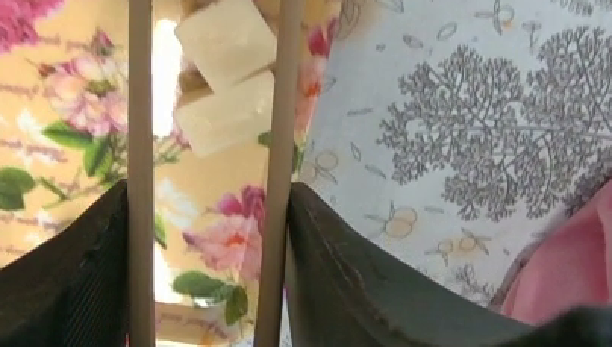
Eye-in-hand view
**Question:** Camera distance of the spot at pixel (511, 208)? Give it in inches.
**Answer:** ~10.9 inches

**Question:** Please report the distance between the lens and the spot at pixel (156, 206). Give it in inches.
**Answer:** ~10.0 inches

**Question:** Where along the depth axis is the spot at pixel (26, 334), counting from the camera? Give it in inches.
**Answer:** ~2.4 inches

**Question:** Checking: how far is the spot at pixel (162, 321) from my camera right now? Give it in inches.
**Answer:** ~11.0 inches

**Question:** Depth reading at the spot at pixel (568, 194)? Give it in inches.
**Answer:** ~10.8 inches

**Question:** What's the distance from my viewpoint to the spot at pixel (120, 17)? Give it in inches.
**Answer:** ~8.4 inches

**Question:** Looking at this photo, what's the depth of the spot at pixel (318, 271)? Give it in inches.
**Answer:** ~3.8 inches

